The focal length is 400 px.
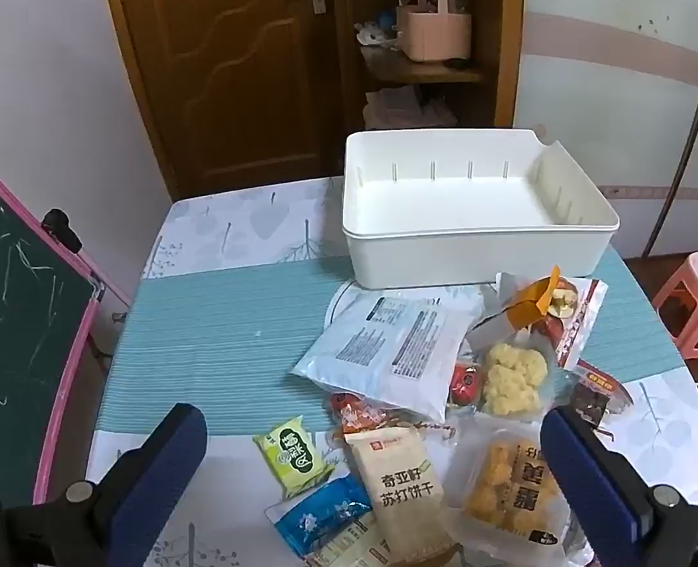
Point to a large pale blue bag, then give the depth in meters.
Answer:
(391, 346), 0.372 meters

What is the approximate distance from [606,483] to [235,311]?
0.463 m

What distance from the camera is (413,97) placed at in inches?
53.64

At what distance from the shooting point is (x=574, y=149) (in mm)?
999

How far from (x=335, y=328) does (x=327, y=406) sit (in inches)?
3.18

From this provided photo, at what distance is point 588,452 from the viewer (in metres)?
0.075

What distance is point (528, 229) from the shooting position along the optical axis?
39.3 centimetres

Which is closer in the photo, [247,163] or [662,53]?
[662,53]

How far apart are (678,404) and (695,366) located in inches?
42.52

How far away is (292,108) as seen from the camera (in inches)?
59.03

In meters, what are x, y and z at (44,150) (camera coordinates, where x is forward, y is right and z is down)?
(0.751, -0.779, -0.343)

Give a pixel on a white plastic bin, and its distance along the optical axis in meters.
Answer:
(475,246), 0.413 meters

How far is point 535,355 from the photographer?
33.9 centimetres

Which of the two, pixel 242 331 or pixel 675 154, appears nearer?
pixel 242 331

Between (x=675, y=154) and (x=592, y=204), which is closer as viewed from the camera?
(x=592, y=204)

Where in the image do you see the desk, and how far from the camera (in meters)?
(217, 330), 0.464 meters

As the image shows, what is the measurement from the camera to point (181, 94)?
140.0 centimetres

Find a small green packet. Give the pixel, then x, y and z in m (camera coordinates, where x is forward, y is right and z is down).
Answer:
[292,456], at (0.335, -0.052, 0.156)

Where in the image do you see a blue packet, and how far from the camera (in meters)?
(323, 514), 0.288 meters

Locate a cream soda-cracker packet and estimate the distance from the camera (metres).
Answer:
(404, 494), 0.287 metres

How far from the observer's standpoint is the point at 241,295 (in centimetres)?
49.9

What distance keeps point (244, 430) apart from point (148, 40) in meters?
1.544

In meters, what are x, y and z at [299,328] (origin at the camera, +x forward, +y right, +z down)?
(0.455, -0.058, 0.052)
